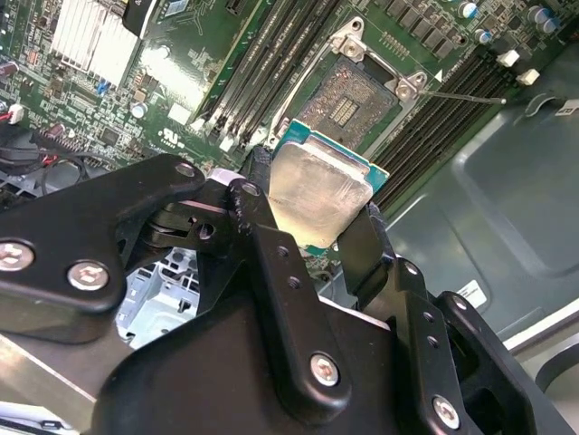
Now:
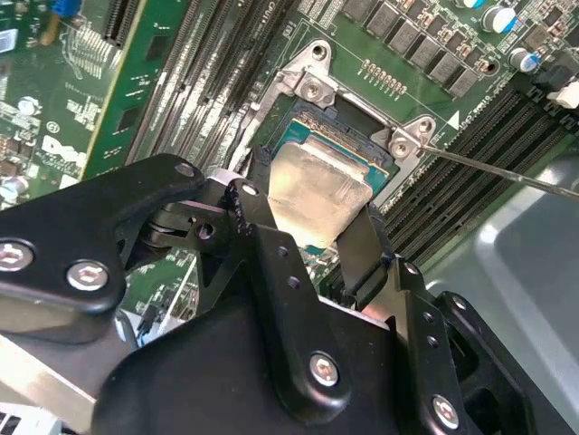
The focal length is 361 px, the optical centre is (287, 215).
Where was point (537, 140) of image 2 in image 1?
[492, 91]
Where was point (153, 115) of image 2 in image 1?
[245, 62]
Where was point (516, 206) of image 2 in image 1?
[479, 138]
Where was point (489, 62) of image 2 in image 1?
[461, 37]
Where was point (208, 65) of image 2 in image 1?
[286, 30]
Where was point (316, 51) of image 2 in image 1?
[354, 24]
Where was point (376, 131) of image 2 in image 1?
[388, 80]
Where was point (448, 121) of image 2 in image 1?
[435, 76]
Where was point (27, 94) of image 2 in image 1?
[164, 44]
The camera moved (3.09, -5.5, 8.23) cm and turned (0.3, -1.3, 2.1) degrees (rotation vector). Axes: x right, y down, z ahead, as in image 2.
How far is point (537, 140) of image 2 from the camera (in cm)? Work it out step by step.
Match in image 1: (492, 91)
Lens distortion: small
With the camera's turn undone = (492, 91) rotated by (-0.3, 1.3, -2.1) degrees = (498, 84)
Shift in y = 84 - 140 = -56 px
Pixels from centre = 84 - 215 = -131 px
Depth = (focal length * move down - pixels from centre * move ahead) / shift = (361 * (-5.5) - (-131) * 8.23) / (-56) = (-1985.5 - (-1078.13)) / (-56) = -907.37 / (-56) = 16.2 cm
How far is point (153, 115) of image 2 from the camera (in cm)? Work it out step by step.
Match in image 1: (245, 62)
Lens distortion: small
With the camera's turn undone = (245, 62) rotated by (-0.3, 1.3, -2.1) degrees = (248, 66)
Shift in x = 248 - 153 = 95 px
Pixels from centre = 248 - 287 = -39 px
Depth = (focal length * move right - pixels from centre * move ahead) / shift = (361 * 3.09 - (-39) * 8.23) / 95 = (1115.49 - (-320.97)) / 95 = 1436.46 / 95 = 15.1 cm
